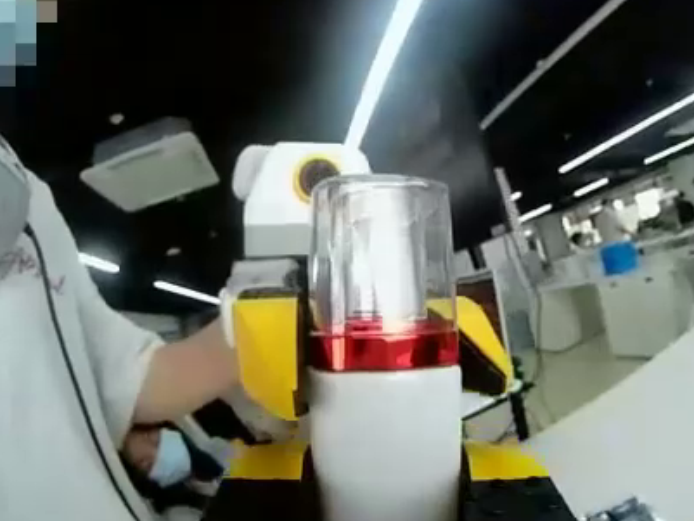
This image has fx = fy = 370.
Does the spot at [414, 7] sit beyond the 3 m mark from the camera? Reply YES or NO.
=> NO
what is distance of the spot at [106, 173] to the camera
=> About 2.27 m.
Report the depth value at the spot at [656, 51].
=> Depth: 2.16 m.
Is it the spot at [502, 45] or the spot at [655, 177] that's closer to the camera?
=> The spot at [502, 45], I think.
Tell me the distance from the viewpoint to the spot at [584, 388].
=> I'd say 2.17 m.
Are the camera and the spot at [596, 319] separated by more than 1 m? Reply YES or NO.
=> YES
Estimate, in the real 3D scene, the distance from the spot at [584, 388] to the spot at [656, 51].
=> Just about 3.30 m.
